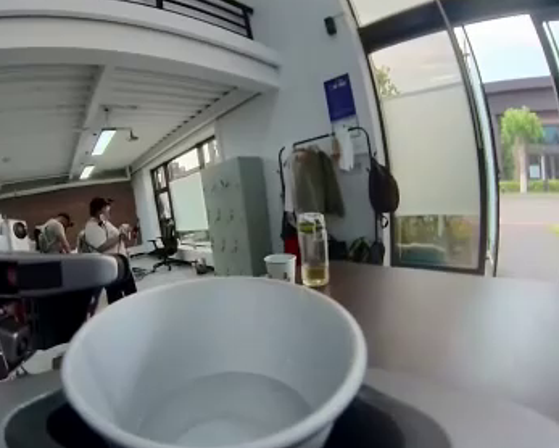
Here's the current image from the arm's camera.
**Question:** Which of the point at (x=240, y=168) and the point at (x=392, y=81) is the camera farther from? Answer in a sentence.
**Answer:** The farther one is the point at (x=240, y=168).

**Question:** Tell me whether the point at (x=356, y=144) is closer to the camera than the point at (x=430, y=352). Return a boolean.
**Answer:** False

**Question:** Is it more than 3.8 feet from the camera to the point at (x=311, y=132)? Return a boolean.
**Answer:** True

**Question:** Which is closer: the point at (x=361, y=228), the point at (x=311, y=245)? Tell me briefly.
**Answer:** Closer: the point at (x=311, y=245)

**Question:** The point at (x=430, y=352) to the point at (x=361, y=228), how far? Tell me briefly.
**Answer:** About 7.5 feet apart.

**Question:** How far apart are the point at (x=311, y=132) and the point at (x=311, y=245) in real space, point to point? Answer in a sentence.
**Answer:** I'd say 7.9 feet.

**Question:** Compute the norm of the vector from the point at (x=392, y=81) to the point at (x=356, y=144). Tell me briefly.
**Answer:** About 2.8 feet, straight-line.

